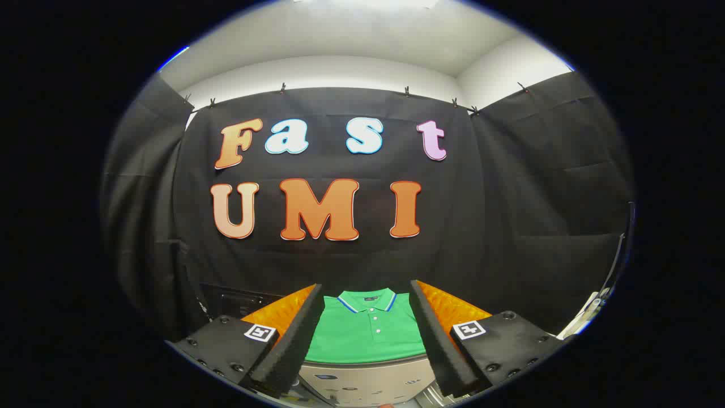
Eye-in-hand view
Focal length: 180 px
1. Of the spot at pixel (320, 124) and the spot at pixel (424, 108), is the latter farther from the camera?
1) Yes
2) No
1
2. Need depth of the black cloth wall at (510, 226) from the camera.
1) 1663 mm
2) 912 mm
2
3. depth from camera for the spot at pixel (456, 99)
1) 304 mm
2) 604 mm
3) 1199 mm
3
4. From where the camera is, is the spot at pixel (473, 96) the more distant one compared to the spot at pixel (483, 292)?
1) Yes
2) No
1
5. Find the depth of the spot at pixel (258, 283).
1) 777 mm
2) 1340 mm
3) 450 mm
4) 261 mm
1
